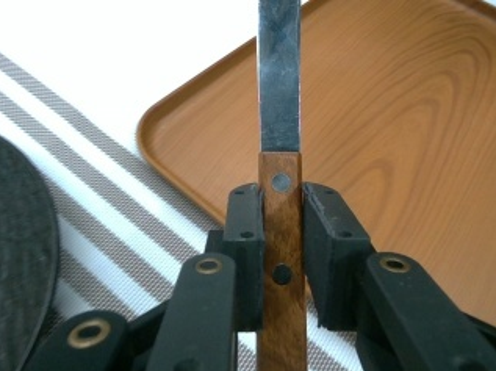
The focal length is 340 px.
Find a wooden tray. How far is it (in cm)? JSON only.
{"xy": [443, 86], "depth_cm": 29.3}
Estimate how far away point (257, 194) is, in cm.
9.4
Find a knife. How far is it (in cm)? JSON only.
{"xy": [282, 335], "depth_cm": 8.7}
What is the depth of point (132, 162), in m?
0.22
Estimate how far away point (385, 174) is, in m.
0.23
